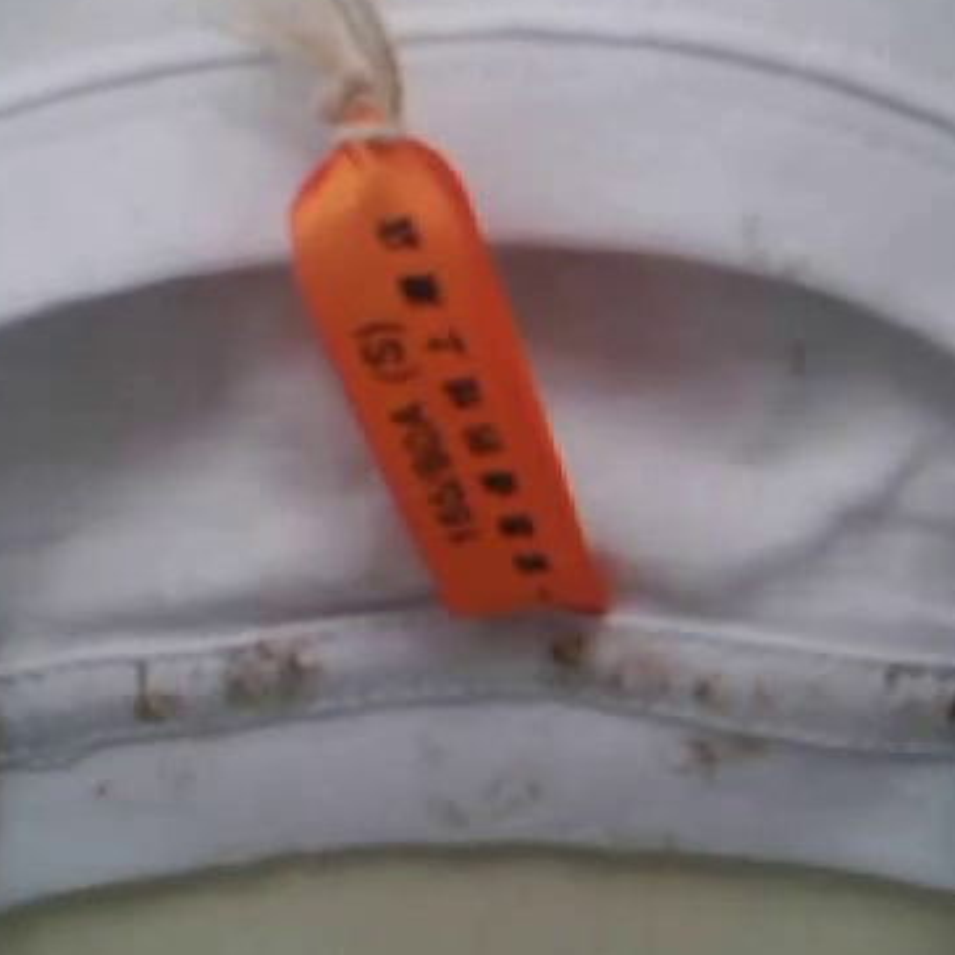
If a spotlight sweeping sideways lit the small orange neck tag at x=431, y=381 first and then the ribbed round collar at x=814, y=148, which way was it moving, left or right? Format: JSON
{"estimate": "right"}
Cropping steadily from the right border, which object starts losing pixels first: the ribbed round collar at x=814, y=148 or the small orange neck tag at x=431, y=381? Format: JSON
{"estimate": "the ribbed round collar"}
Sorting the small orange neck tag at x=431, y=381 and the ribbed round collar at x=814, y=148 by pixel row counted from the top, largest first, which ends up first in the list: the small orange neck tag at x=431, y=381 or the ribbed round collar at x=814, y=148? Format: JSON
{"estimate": "the small orange neck tag"}
